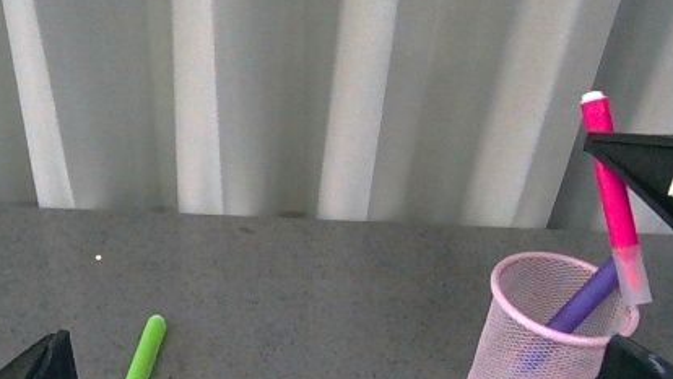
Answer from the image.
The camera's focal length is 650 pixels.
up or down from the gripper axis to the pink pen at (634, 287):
down
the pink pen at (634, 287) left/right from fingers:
right: 7.7 inches
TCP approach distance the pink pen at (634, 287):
8.6 inches
